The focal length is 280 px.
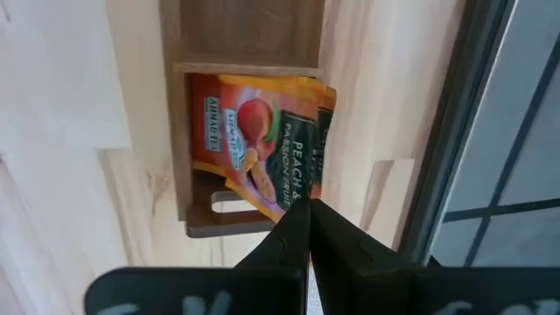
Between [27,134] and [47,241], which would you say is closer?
[27,134]

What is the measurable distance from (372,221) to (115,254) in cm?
21.5

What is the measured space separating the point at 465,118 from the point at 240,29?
0.181 meters

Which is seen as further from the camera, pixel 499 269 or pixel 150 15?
pixel 150 15

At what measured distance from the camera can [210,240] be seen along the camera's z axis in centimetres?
22.5

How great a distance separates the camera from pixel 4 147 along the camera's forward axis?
161 millimetres

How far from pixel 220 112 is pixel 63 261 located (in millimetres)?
168

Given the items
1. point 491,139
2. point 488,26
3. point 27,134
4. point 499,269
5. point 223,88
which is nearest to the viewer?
point 499,269

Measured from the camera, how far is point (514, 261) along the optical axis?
6.565 ft

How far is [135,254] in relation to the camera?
213 mm

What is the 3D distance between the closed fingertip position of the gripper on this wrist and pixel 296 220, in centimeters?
2.6

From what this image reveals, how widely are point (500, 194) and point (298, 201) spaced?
1.992m

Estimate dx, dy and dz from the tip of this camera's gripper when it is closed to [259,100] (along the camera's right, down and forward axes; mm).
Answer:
(-21, -46, 22)

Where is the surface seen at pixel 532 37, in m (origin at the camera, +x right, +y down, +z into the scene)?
(1.091, -0.532, 1.227)

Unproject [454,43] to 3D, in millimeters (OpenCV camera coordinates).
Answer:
(127, -85, 207)

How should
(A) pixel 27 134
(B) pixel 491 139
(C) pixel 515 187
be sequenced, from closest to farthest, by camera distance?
(A) pixel 27 134
(B) pixel 491 139
(C) pixel 515 187

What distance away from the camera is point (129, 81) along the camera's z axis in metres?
0.164

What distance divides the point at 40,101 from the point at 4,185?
59 mm

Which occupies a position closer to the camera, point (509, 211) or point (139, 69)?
point (139, 69)

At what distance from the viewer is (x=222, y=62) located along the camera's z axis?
134mm

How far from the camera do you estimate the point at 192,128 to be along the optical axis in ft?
0.479

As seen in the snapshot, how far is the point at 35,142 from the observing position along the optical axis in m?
0.164

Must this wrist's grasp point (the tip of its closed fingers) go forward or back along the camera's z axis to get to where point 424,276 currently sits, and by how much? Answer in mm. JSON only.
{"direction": "back", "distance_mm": 73}

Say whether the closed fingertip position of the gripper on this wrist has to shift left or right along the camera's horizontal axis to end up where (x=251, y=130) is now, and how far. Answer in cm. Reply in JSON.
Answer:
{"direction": "left", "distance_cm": 2.5}

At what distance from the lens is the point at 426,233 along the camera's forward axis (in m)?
0.274

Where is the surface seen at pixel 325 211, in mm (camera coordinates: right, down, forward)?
(14, 17, 93)

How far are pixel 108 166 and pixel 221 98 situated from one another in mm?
98
